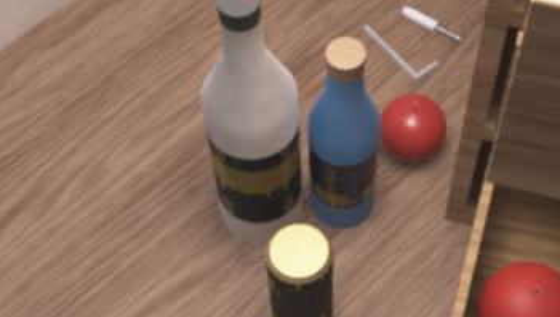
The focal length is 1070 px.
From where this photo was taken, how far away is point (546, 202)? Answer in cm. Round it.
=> 96 centimetres.
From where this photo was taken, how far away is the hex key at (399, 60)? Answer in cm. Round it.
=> 107 centimetres.
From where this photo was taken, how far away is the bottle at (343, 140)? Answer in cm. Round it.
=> 86 centimetres.
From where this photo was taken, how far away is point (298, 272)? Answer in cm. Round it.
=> 81 centimetres.
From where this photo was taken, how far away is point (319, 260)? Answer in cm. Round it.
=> 82 centimetres.
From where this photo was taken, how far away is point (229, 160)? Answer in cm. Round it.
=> 86 centimetres.
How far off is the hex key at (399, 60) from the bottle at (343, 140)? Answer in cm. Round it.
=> 24 centimetres.
